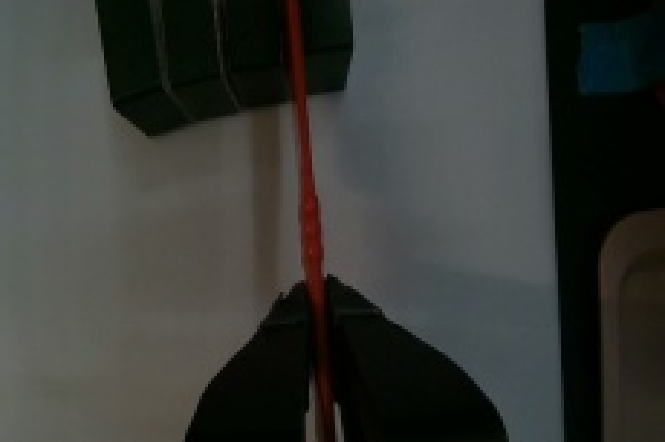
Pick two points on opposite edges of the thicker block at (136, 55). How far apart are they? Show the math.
Physical size: about 2.2 cm
Edge pixels: (105, 63), (161, 49)
Size in the image = sqrt((161 - 105)^2 + (63 - 49)^2) = 58 px
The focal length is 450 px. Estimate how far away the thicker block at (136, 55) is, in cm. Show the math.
Distance = focal length * physical size / size in the image = 450 * 2.2 / 58 = 17.1 cm
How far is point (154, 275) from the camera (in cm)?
20.3
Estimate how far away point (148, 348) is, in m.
0.202
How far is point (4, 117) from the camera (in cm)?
21.2
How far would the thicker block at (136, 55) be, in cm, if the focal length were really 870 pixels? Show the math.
Distance = focal length * physical size / size in the image = 870 * 2.2 / 58 = 33.0 cm
